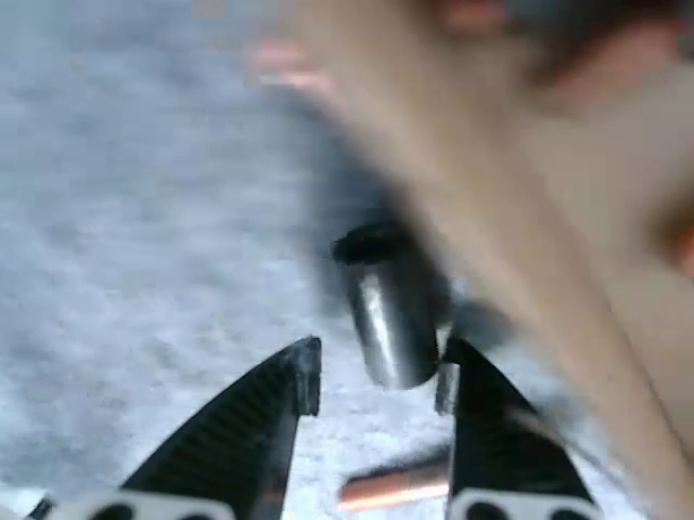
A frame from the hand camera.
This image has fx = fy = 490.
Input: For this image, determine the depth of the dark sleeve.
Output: Roughly 105 millimetres
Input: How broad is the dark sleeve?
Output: Roughly 20 millimetres
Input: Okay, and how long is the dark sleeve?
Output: Roughly 38 millimetres
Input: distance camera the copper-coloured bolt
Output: Roughly 155 millimetres
